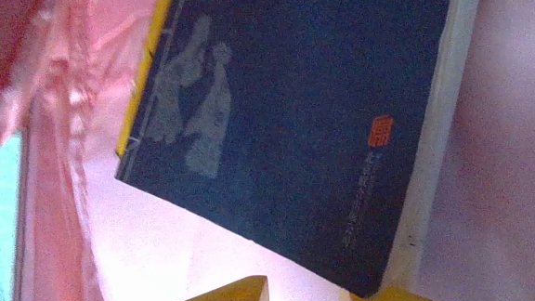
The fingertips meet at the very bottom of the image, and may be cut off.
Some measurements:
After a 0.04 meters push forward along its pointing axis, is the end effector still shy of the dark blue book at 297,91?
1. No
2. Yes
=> 1
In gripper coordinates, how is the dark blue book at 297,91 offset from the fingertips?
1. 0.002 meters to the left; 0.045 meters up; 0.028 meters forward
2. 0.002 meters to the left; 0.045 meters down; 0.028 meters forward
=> 1
